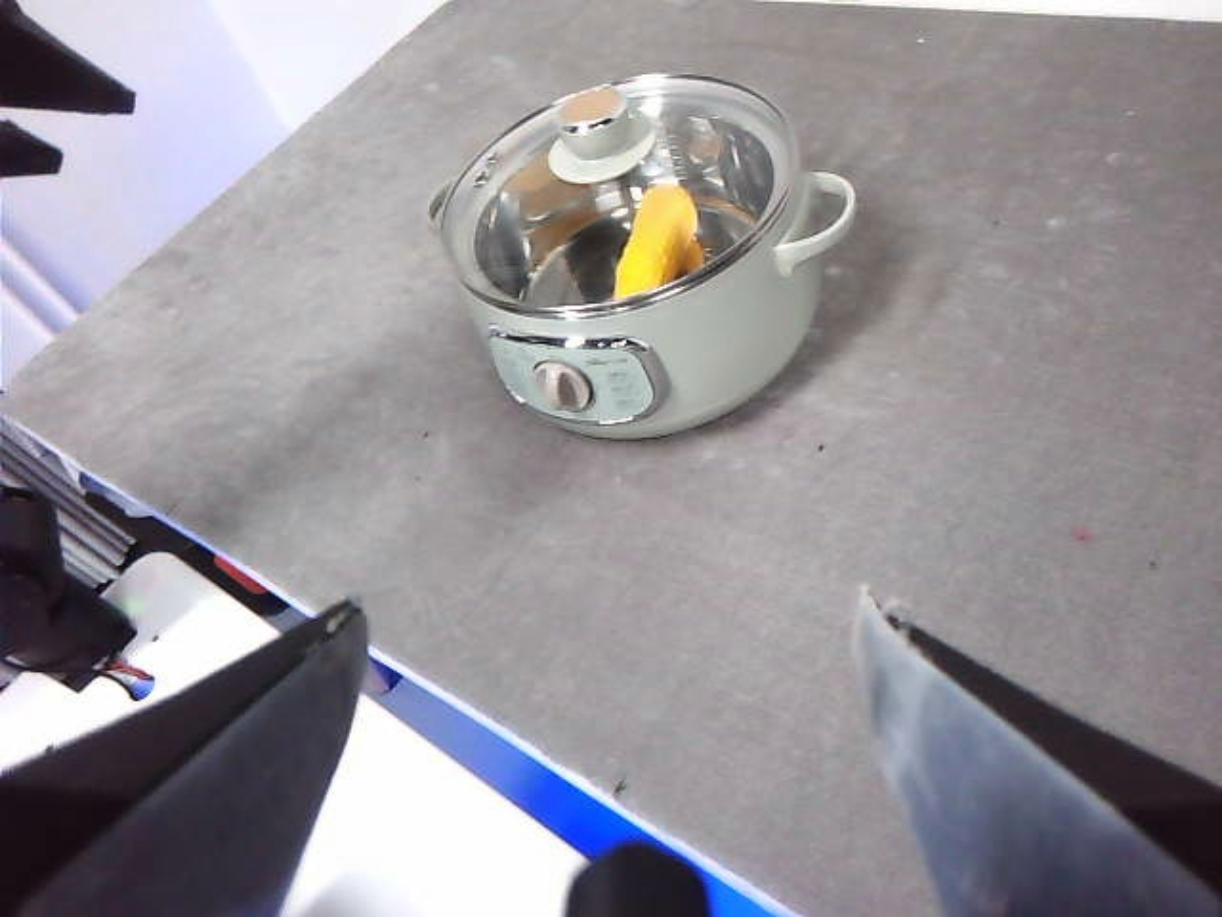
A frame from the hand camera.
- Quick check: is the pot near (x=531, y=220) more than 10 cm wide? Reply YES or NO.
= YES
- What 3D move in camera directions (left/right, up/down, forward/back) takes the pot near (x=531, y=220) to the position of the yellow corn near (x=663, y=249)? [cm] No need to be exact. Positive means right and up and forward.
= 9, -3, -4
